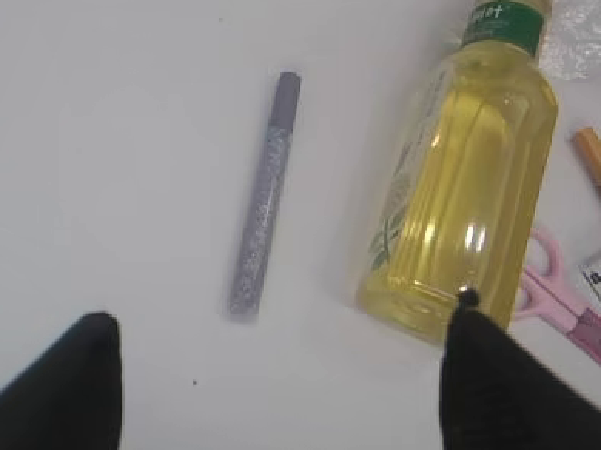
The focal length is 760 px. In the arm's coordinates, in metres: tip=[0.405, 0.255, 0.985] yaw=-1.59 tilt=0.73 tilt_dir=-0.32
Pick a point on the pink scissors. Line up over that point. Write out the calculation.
Pink scissors: at (553, 299)
Where the gripper would land: (142, 409)
Error right in the image ≈ 0.200 m
Error up in the image ≈ 0.055 m
Image right, in the arm's axes = (cos(yaw), sin(yaw)) = (cos(-1.59), sin(-1.59)) = (-0.019, -1.000)
Image up, in the arm's axes = (-sin(yaw), cos(yaw)) = (1.000, -0.019)
Move = error right × image right + error up × image up = 0.200 × (-0.019, -1.000) + 0.055 × (1.000, -0.019) = (0.051, -0.201) m
New position = tip + move = (0.405, 0.255) + (0.051, -0.201) = (0.456, 0.054) m
Length of the move = √(0.051² + (-0.201)²) = 0.207 m
Lined up before the move (within 0.02 m)? 0.207 ≥ 0.02, so no
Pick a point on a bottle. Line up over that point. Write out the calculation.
Bottle: at (458, 214)
Where the gripper would land: (142, 409)
Error right in the image ≈ 0.125 m
Error up in the image ≈ 0.081 m
Image right, in the arm's axes = (cos(yaw), sin(yaw)) = (cos(-1.59), sin(-1.59)) = (-0.019, -1.000)
Image up, in the arm's axes = (-sin(yaw), cos(yaw)) = (1.000, -0.019)
Move = error right × image right + error up × image up = 0.125 × (-0.019, -1.000) + 0.081 × (1.000, -0.019) = (0.079, -0.127) m
New position = tip + move = (0.405, 0.255) + (0.079, -0.127) = (0.484, 0.128) m
Length of the move = √(0.079² + (-0.127)²) = 0.150 m
Lined up before the move (within 0.02 m)? 0.150 ≥ 0.02, so no
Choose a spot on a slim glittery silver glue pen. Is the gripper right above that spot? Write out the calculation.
Slim glittery silver glue pen: at (259, 228)
Where the gripper would land: (142, 409)
Error right in the image ≈ 0.048 m
Error up in the image ≈ 0.080 m
Image right, in the arm's axes = (cos(yaw), sin(yaw)) = (cos(-1.59), sin(-1.59)) = (-0.019, -1.000)
Image up, in the arm's axes = (-sin(yaw), cos(yaw)) = (1.000, -0.019)
Move = error right × image right + error up × image up = 0.048 × (-0.019, -1.000) + 0.080 × (1.000, -0.019) = (0.079, -0.050) m
New position = tip + move = (0.405, 0.255) + (0.079, -0.050) = (0.484, 0.205) m
Length of the move = √(0.079² + (-0.050)²) = 0.093 m
Lined up (within 0.02 m)? 0.093 ≥ 0.02, so no
